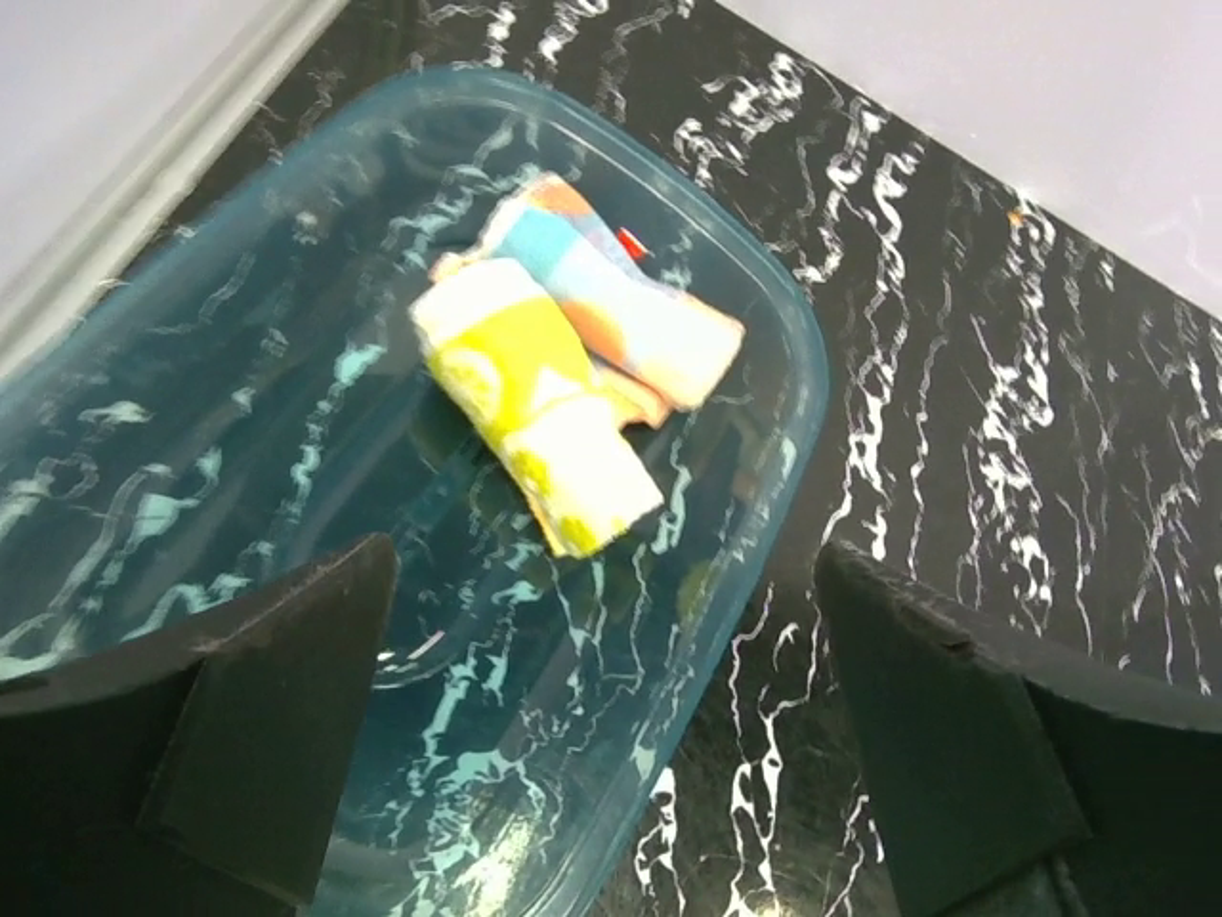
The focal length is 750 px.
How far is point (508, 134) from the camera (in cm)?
43.7
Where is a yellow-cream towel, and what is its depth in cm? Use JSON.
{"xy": [535, 413], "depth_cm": 31.2}
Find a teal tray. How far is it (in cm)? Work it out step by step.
Pixel: (209, 363)
Opposite edges: (139, 273), (697, 700)
Apparent size = sqrt((697 - 139)**2 + (700 - 273)**2) = 703 px
True size ~ 32.8 cm
Distance from the camera = focal length * true size / apparent size = 750 * 32.8 / 703 = 35.0 cm
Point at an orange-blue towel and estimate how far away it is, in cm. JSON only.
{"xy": [621, 306], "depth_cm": 34.9}
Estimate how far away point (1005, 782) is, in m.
0.08
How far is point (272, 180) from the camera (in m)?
0.36
